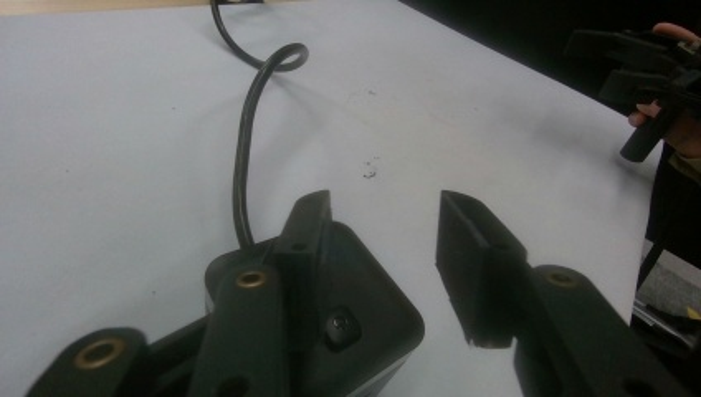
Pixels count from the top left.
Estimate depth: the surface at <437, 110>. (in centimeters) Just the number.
36.9

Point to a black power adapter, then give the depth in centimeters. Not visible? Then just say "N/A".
<364, 315>, 11.6 cm

